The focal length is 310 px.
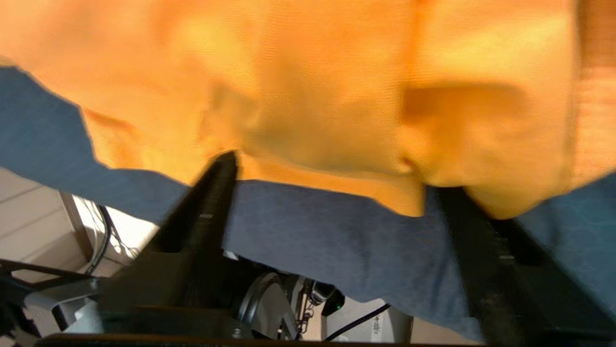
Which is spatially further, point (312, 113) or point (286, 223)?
point (286, 223)

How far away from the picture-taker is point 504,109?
69mm

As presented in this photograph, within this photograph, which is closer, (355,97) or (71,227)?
(355,97)

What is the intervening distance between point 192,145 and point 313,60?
6.6cm

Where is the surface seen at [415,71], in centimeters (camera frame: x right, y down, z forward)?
(2.4, -2.4, 7.1)

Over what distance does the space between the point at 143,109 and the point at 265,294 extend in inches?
14.50

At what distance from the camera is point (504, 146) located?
7.2 cm

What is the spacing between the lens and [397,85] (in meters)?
0.071

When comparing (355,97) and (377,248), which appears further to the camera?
(377,248)

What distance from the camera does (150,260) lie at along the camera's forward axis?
7.4 centimetres

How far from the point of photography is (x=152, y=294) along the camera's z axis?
0.217ft

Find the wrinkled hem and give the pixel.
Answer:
(327, 180)

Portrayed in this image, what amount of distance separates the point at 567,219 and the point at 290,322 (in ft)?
1.540

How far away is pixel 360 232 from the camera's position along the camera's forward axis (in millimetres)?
135

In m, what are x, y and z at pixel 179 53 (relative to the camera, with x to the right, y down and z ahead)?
(-0.039, -0.036, 0.091)

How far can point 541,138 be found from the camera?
69 mm

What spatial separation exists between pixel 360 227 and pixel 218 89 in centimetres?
8.0

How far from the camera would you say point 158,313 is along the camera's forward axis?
0.203 feet
